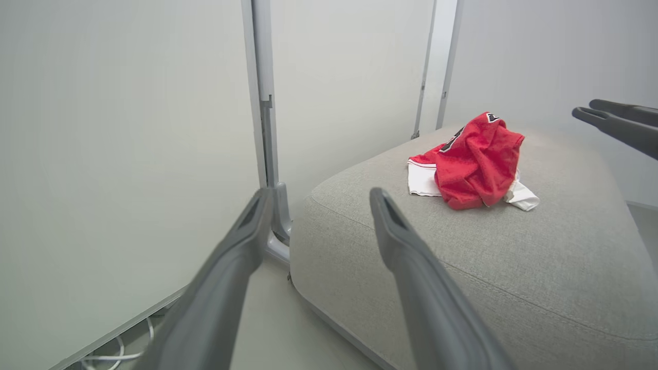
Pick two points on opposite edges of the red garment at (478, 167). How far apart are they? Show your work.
Actual size ≈ 12.9 cm
Edge pixels: (457, 132), (498, 199)
Size in the image = √((498 − 457)² + (199 − 132)²) = 79 px
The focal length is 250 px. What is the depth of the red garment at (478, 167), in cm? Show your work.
Distance = focal length × actual size / size in the image = 250 × 12.9 / 79 = 40.8 cm
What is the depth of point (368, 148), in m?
1.185
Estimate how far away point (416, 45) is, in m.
1.279
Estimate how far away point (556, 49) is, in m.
1.010
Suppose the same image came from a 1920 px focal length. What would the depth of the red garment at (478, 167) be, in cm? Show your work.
Distance = focal length × actual size / size in the image = 1920 × 12.9 / 79 = 313.5 cm
